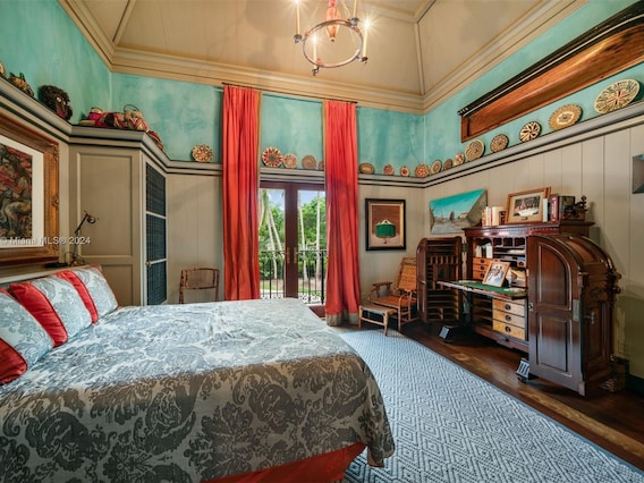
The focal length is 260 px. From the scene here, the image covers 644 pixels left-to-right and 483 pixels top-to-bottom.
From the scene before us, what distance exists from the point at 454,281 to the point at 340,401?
278 cm

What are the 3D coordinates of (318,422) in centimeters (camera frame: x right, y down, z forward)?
(-3, 88, 125)

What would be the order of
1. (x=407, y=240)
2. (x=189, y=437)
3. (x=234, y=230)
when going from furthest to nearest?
1. (x=407, y=240)
2. (x=234, y=230)
3. (x=189, y=437)

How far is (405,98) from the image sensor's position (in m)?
4.60

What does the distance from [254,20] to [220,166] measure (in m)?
1.99

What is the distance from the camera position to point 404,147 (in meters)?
4.68

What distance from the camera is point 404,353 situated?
3066mm

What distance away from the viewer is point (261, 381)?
1.18 metres

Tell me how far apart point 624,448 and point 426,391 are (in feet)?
3.71

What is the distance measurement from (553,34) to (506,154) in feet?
4.10

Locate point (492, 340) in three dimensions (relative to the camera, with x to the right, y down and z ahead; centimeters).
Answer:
(218, 128, 345)

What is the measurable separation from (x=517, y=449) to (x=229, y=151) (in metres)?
4.13

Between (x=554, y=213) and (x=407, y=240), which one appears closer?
(x=554, y=213)

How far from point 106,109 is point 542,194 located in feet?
17.4

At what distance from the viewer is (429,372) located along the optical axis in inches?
104

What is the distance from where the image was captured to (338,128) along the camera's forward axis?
4.17m

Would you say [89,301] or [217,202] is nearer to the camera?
[89,301]

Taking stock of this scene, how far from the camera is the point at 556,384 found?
95.1 inches

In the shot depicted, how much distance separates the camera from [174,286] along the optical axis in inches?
138

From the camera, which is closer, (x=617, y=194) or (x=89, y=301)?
(x=89, y=301)

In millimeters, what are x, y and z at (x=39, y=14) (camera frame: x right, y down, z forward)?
(-2385, -1910, 2012)

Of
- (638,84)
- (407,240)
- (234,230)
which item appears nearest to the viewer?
(638,84)

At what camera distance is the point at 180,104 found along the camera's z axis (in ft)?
11.5
